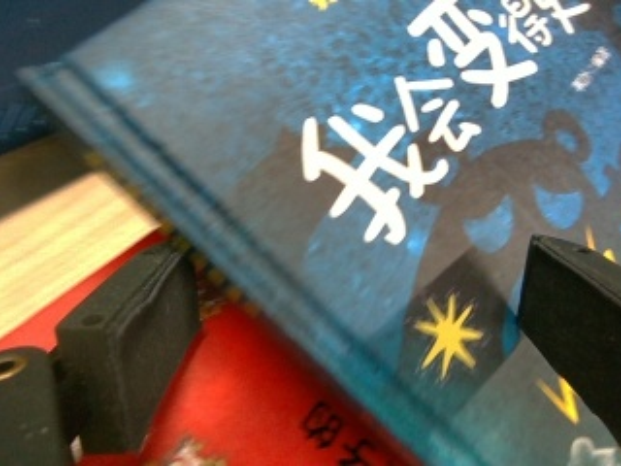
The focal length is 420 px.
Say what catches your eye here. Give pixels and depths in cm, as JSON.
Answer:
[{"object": "book", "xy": [389, 146], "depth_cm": 10.1}]

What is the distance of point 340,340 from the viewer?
8.7 cm

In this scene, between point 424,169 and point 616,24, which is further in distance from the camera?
point 616,24

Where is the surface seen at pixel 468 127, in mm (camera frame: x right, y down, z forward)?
(42, -28, 111)

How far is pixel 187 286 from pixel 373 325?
0.131 feet

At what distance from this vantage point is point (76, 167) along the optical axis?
0.156 metres

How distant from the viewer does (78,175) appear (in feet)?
0.506

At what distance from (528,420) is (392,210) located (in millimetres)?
54

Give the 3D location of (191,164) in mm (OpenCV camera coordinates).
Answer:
(-25, -14, 89)

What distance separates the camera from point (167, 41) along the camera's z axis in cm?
9.7

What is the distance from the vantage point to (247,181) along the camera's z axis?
0.297 feet

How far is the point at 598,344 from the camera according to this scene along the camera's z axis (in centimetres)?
7.1

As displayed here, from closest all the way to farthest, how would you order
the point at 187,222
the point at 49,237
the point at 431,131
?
the point at 187,222 → the point at 431,131 → the point at 49,237

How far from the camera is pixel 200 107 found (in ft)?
0.306

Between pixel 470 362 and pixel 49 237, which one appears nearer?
pixel 470 362

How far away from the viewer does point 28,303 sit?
0.125m

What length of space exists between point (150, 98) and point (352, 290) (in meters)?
0.060
